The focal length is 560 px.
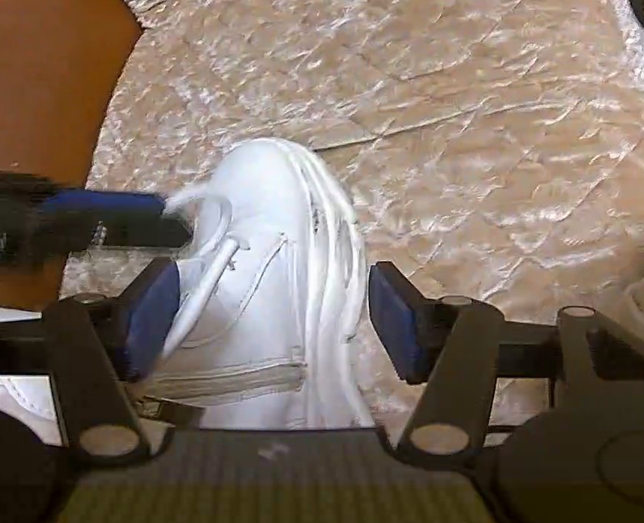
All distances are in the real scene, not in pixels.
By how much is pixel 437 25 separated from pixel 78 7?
1.522 feet

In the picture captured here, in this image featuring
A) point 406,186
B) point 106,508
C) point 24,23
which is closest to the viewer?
point 106,508

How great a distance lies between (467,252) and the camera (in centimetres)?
30.3

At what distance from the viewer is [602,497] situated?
0.166 ft

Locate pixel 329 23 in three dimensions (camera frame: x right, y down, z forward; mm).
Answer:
(8, -194, 431)

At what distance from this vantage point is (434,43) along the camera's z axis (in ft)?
1.192

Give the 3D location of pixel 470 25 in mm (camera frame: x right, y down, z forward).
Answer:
(105, -158, 352)

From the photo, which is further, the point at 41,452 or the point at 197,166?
the point at 197,166

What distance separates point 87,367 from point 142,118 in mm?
515

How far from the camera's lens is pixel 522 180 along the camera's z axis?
30.2 centimetres

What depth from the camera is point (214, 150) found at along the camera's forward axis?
453mm

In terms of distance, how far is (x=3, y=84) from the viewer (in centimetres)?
53.2

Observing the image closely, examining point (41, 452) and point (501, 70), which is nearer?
point (41, 452)

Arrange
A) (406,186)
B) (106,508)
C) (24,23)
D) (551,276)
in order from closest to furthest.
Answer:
(106,508), (551,276), (406,186), (24,23)

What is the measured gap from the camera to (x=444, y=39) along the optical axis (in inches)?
14.16

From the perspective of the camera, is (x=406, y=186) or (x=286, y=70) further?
(x=286, y=70)

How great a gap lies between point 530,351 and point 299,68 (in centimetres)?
38.5

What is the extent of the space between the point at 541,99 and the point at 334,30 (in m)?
0.190

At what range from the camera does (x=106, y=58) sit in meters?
0.604

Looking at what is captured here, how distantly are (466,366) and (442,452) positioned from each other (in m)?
0.021

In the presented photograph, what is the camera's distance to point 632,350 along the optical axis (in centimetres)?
8.0

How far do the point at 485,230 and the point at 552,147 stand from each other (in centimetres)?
6.2

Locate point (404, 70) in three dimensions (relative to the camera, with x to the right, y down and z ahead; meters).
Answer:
(0.058, -0.130, 0.369)
